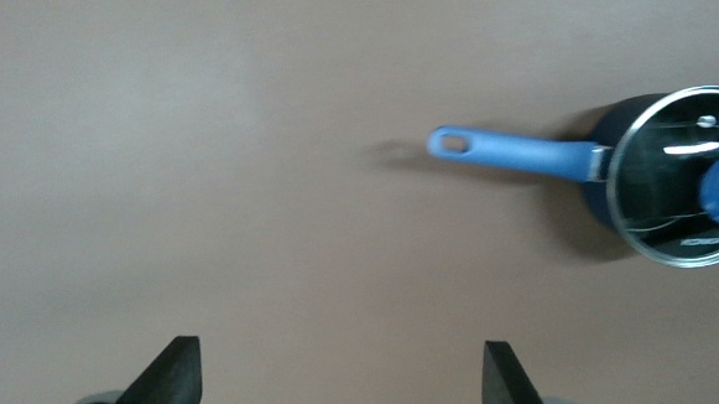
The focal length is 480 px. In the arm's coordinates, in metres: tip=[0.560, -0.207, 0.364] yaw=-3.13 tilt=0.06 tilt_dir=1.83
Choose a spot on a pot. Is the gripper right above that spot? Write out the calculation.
Pot: at (639, 167)
Where the gripper would land: (358, 194)
Offset right in the image ≈ 0.279 m
Offset up in the image ≈ 0.030 m
Image right, in the arm's axes = (cos(yaw), sin(yaw)) = (cos(-3.13), sin(-3.13)) = (-1.000, -0.012)
Image up, in the arm's axes = (-sin(yaw), cos(yaw)) = (0.012, -1.000)
Move = offset right × image right + offset up × image up = 0.279 × (-1.000, -0.012) + 0.030 × (0.012, -1.000) = (-0.279, -0.033) m
Goal = tip + move = (0.560, -0.207) + (-0.279, -0.033) = (0.281, -0.240) m
Length of the move = √((-0.279)² + (-0.033)²) = 0.281 m
Lined up (within 0.02 m)? 0.281 ≥ 0.02, so no
